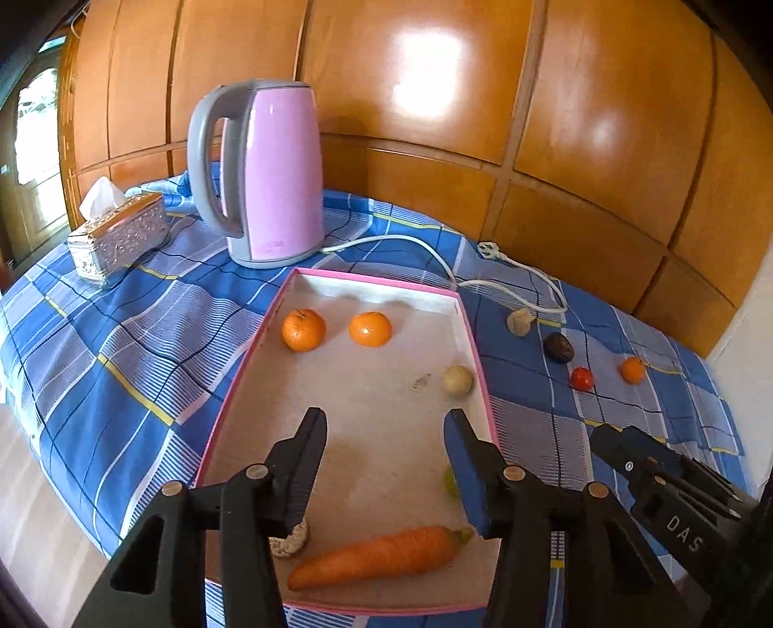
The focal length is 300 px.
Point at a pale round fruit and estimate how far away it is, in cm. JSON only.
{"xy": [458, 380], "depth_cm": 24.3}
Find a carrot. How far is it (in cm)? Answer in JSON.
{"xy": [377, 556], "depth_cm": 12.7}
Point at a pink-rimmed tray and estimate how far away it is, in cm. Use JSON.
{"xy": [472, 359], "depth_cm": 25.6}
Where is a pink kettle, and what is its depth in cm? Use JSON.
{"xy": [271, 169], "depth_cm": 28.1}
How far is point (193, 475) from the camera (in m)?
0.16
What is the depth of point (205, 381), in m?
0.22
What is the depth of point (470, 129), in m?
0.38
